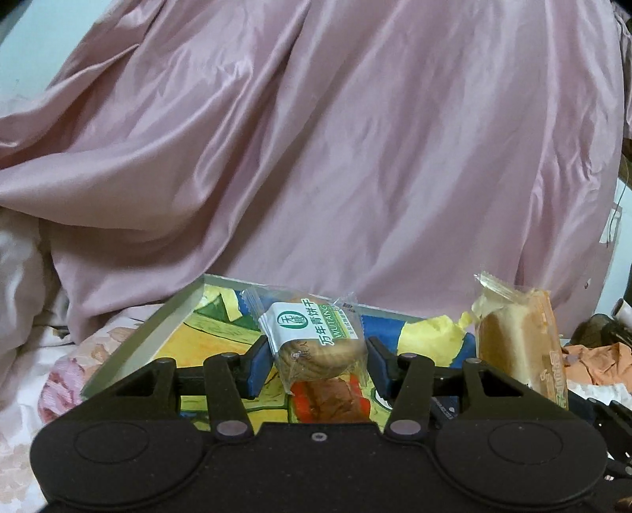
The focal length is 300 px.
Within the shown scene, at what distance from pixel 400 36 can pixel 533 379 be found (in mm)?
544

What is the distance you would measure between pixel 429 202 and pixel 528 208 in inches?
11.40

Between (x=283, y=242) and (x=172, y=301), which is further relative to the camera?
(x=283, y=242)

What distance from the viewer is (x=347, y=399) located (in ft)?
0.709

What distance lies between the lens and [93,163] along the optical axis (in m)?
0.188

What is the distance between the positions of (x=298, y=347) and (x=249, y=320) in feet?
0.742

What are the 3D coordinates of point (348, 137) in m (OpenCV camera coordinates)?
(0.047, -0.211, 0.429)

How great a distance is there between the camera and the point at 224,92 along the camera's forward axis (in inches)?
11.25

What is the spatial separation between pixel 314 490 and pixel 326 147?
0.455 m

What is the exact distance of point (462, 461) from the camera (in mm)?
44

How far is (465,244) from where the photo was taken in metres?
0.463

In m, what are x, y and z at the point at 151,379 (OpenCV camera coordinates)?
(-0.053, 0.034, 0.079)

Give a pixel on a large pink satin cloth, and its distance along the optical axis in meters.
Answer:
[335, 138], 0.430 meters

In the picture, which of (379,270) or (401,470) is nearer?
(401,470)

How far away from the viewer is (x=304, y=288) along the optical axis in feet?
1.497

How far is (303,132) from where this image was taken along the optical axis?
0.417 metres

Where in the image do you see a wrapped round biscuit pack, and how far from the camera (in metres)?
(316, 339), 0.134 metres

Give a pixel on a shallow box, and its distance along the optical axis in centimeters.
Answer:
(130,347), 19.3 centimeters

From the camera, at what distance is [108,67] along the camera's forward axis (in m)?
0.234

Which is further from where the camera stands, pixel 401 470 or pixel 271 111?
pixel 271 111
